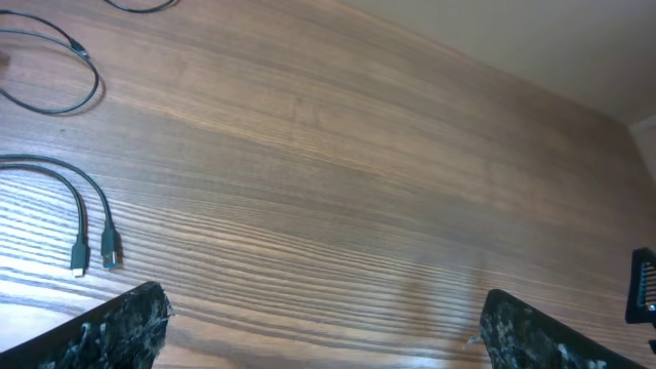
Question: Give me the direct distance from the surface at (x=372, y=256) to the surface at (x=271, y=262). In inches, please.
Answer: 5

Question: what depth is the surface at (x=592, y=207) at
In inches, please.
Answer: 27

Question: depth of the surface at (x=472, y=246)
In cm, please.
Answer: 52

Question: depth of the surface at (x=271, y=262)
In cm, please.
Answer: 39

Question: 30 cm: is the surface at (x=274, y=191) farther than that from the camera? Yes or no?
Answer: yes

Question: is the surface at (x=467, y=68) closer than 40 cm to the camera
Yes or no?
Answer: no

